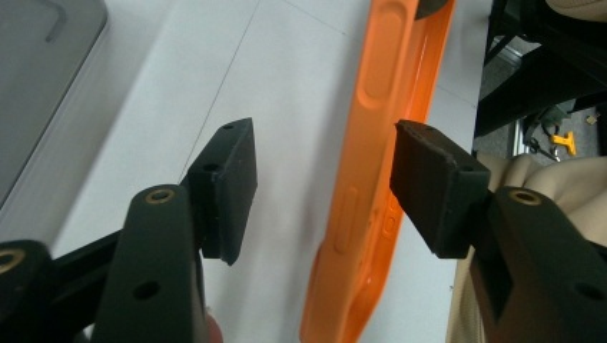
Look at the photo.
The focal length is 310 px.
relative depth the surface at (453, 69) wrt the case located at (380, 143): 18 cm
lens-to-surface at (59, 310) distance: 6 cm
camera proximity the surface at (581, 155) vs the surface at (262, 293): the surface at (262, 293)
the surface at (172, 143) camera range: 18 cm
lens-to-surface at (277, 130) distance: 20 cm
measured depth of the surface at (491, 30): 31 cm
